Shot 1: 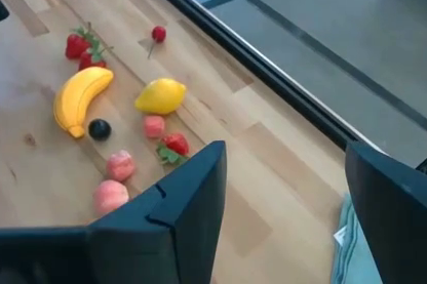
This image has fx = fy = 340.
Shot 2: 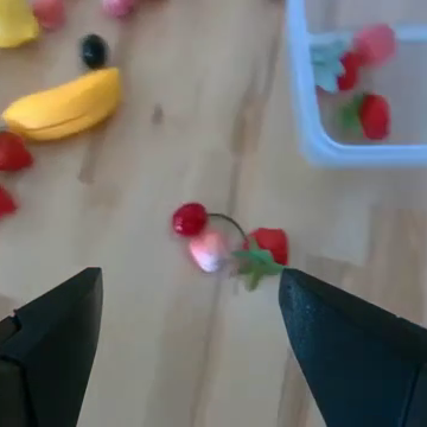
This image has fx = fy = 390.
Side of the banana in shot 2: left.
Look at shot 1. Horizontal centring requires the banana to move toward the right.
